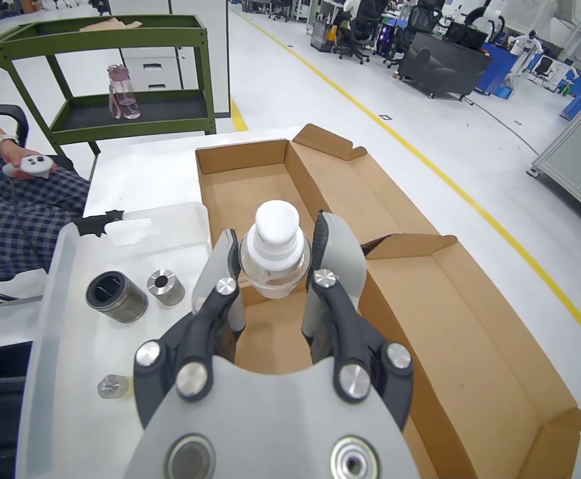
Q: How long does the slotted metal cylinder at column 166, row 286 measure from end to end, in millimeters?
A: 59 millimeters
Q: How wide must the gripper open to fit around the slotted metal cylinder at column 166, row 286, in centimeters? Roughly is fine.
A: 4 centimeters
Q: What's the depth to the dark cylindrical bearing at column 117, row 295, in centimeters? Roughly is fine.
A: 27 centimeters
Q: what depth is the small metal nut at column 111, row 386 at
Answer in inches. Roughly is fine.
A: 9 inches
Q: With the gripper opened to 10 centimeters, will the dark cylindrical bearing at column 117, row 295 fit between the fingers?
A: Yes
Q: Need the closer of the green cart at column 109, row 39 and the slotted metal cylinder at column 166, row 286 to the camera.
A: The slotted metal cylinder
